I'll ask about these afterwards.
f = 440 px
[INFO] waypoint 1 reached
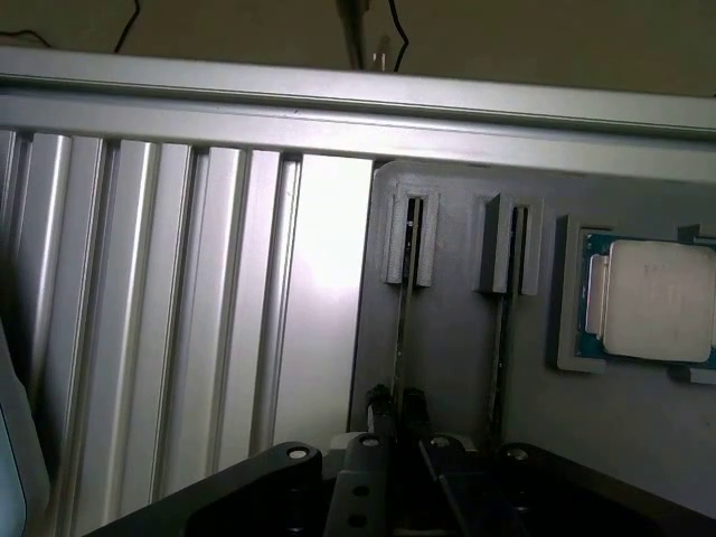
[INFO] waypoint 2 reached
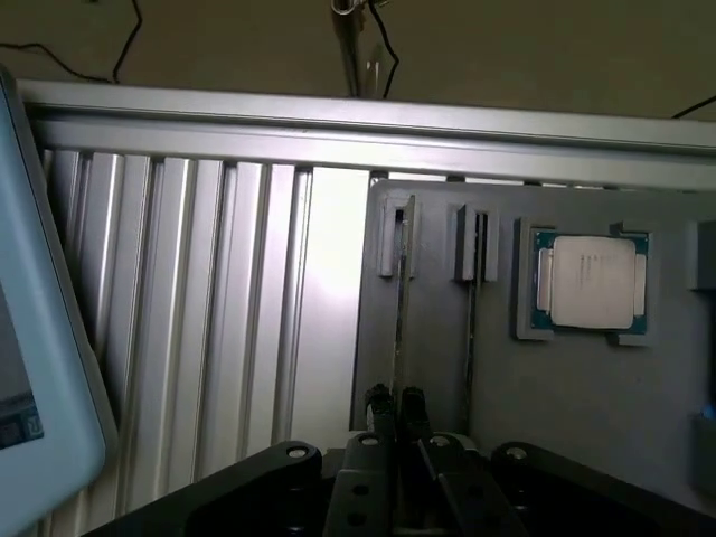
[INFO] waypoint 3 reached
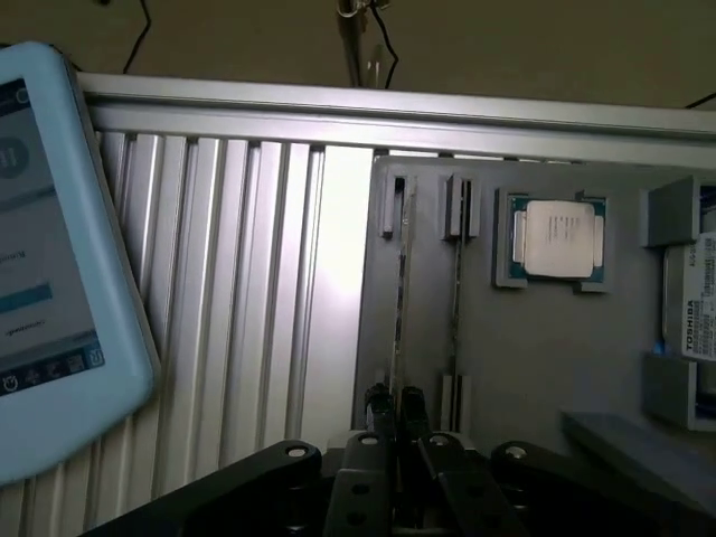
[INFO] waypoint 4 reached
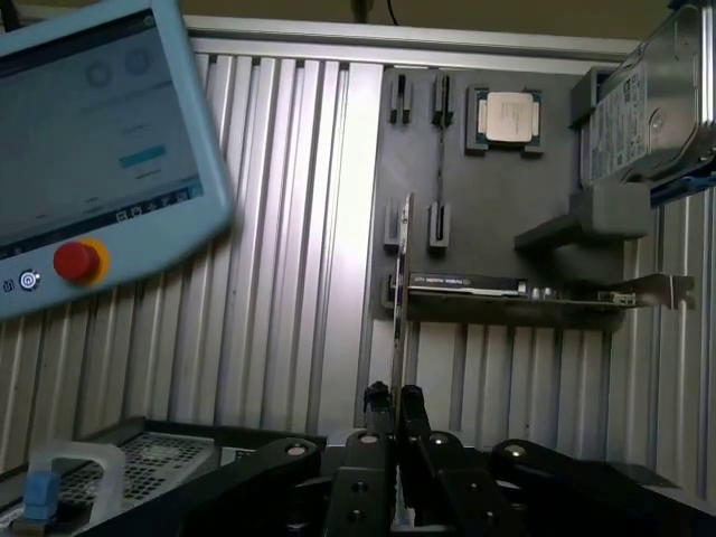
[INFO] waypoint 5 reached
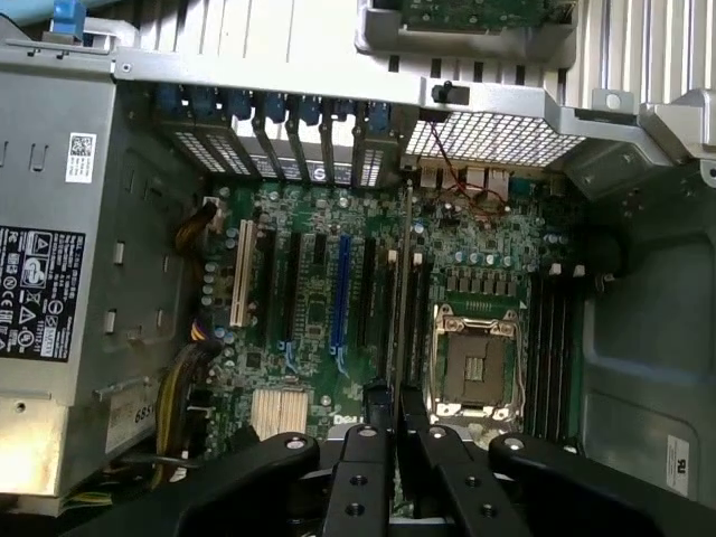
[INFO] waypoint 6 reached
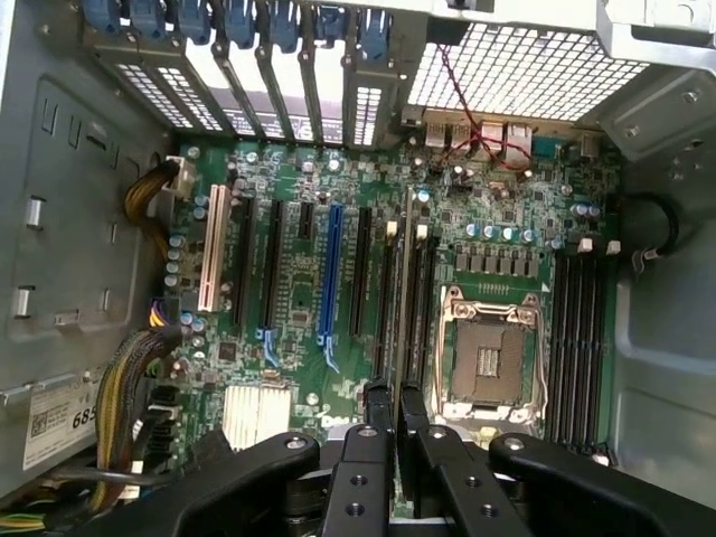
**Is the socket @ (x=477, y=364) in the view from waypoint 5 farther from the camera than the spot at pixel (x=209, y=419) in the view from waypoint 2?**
yes

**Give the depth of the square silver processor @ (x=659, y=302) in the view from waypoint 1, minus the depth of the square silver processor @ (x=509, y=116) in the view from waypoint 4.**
-0.201 m

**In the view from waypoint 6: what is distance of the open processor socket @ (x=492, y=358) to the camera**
0.310 m

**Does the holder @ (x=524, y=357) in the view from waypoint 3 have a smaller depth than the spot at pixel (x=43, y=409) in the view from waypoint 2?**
no

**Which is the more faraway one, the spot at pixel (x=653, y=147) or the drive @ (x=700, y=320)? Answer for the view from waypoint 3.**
the spot at pixel (x=653, y=147)

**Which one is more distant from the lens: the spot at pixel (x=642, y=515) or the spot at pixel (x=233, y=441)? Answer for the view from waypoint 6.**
the spot at pixel (x=233, y=441)

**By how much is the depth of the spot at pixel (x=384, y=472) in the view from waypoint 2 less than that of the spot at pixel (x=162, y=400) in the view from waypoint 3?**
0.174 m

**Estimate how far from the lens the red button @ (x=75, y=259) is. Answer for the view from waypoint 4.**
0.328 m

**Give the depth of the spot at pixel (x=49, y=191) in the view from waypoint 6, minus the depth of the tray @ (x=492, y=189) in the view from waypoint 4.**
-0.174 m

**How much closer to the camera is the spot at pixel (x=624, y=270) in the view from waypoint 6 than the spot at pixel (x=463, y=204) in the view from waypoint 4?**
0.055 m

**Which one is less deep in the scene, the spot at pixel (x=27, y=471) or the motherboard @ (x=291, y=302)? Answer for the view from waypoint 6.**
the spot at pixel (x=27, y=471)

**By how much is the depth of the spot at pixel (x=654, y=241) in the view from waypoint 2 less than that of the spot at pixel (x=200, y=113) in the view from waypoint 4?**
0.143 m

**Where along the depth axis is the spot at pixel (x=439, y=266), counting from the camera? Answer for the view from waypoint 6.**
0.314 m

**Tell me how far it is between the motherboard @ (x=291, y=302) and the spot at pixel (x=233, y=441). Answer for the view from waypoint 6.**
0.100 m

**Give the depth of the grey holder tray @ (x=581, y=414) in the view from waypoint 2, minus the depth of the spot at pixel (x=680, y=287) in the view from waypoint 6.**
-0.051 m

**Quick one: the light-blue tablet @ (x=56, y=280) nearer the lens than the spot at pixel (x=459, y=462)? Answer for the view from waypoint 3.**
no

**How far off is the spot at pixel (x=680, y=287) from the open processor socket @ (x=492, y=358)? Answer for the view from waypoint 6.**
0.121 m

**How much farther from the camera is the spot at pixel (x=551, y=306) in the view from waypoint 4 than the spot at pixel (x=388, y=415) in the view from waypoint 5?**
0.212 m

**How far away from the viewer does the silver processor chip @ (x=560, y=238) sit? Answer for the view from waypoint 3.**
0.242 m

